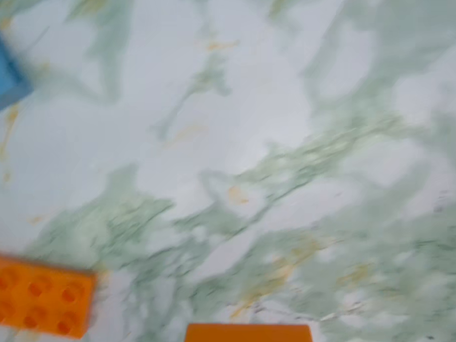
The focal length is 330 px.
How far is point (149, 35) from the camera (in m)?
0.166
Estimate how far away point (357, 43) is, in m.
0.176
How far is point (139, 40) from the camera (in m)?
0.166
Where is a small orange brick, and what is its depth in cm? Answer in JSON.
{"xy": [18, 294], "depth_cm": 16.8}
